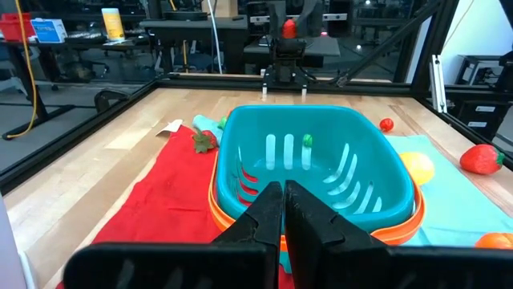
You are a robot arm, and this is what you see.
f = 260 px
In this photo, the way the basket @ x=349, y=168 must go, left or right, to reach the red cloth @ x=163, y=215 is left.
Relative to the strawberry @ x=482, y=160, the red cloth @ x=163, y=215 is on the left in the image.
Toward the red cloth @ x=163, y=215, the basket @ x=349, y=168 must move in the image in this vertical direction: down.
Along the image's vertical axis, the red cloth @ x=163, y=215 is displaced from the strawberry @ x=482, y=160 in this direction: down.
